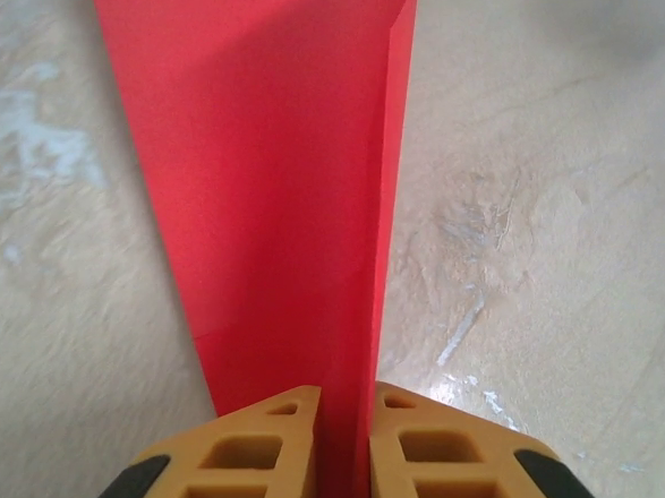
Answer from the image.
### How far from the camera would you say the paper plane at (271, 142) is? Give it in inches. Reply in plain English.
The paper plane at (271, 142) has a depth from the camera of 4.0 inches.

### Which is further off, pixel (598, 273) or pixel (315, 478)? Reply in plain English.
Checking pixel (598, 273) against pixel (315, 478), the farther from the camera turns out to be pixel (598, 273).

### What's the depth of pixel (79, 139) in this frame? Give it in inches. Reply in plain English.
The camera sees pixel (79, 139) at a depth of 3.6 inches.

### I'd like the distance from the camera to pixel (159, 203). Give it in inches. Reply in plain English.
Looking through the camera, pixel (159, 203) is about 3.6 inches away.

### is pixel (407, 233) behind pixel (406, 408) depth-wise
yes

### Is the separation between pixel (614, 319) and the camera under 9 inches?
yes

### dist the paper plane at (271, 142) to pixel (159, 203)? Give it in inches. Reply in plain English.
Going straight from the paper plane at (271, 142) to pixel (159, 203) covers 1.1 inches.

